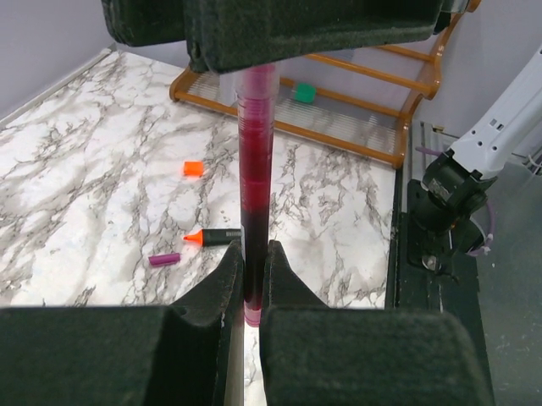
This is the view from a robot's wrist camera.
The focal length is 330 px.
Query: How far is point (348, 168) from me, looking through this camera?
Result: Approximately 648 mm.
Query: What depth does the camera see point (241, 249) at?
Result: Around 128 mm.
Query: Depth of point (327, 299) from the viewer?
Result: Estimated at 463 mm.
